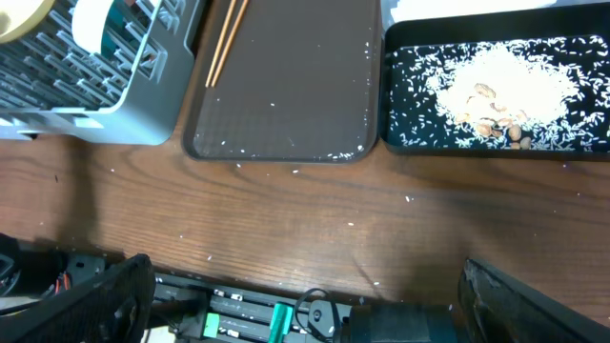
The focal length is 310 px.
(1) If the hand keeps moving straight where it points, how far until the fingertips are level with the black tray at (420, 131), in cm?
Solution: 30.3 cm
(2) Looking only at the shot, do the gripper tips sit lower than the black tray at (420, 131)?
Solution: yes
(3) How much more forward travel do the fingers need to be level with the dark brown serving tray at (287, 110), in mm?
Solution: 381 mm
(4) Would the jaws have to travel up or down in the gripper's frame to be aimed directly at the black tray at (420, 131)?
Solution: down
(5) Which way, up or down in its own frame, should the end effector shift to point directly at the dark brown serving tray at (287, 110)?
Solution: down
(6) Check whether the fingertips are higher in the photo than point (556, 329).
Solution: yes
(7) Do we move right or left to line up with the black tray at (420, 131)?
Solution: right
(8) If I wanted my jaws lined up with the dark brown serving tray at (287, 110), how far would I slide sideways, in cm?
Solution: left 2.5 cm
